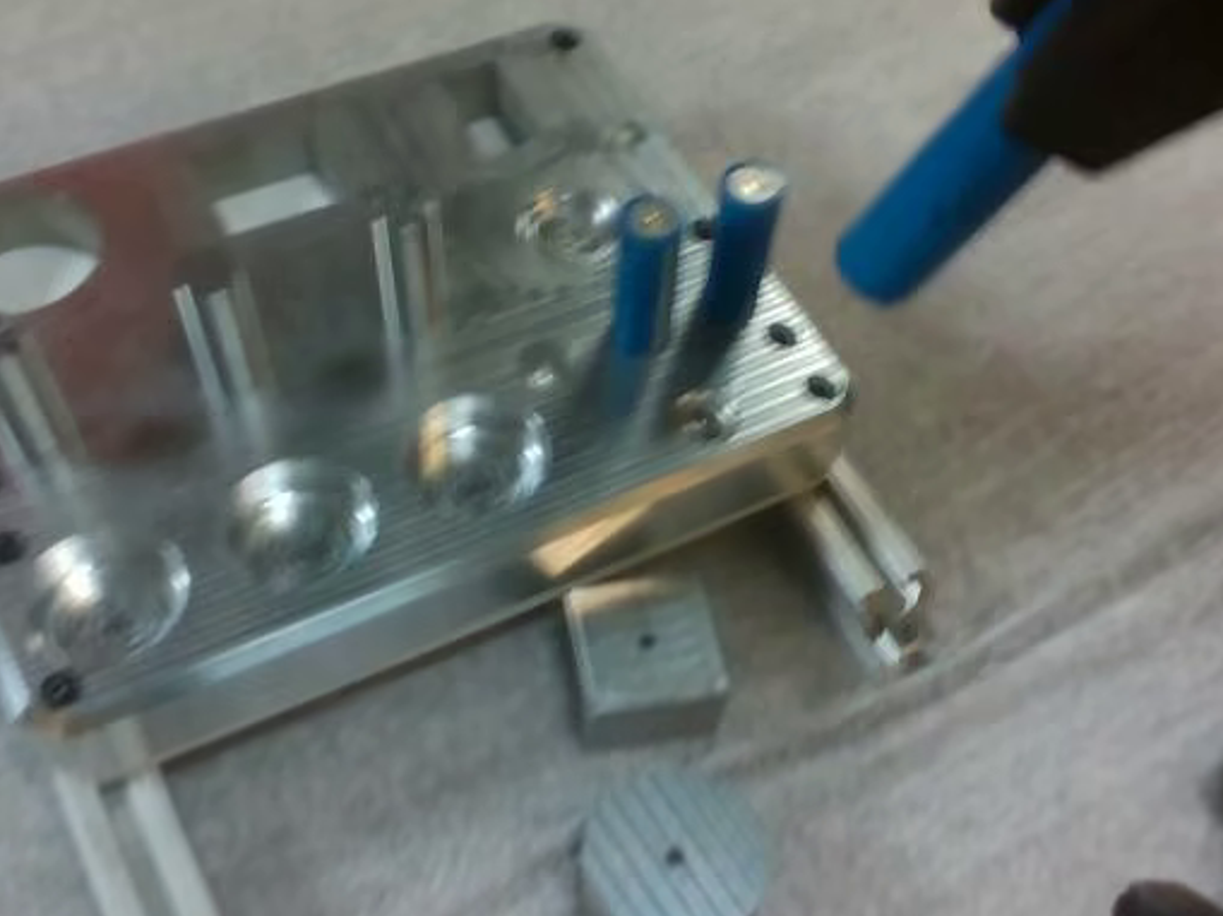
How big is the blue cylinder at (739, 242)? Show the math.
Actual span ≈ 5.2 cm
Endpoints: (719, 331), (758, 162)
Apparent span = sqrt((758 - 719)^2 + (331 - 162)^2) = 173 px
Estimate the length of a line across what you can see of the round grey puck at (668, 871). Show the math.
Actual span ≈ 4.8 cm
Endpoints: (580, 871), (765, 871)
Apparent span = 765 - 580 = 185 px
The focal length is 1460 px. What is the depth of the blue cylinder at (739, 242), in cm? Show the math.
Depth = focal length * actual span / apparent span = 1460 * 5.2 / 173 = 43.9 cm
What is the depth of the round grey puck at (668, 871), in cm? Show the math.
Depth = focal length * actual span / apparent span = 1460 * 4.8 / 185 = 37.9 cm
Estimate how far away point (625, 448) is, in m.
0.412
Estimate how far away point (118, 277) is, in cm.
43.0
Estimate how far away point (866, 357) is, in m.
0.510
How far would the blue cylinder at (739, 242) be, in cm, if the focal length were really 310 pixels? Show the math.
Depth = focal length * actual span / apparent span = 310 * 5.2 / 173 = 9.3 cm
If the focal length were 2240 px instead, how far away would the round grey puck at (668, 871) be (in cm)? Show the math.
Depth = focal length * actual span / apparent span = 2240 * 4.8 / 185 = 58.1 cm
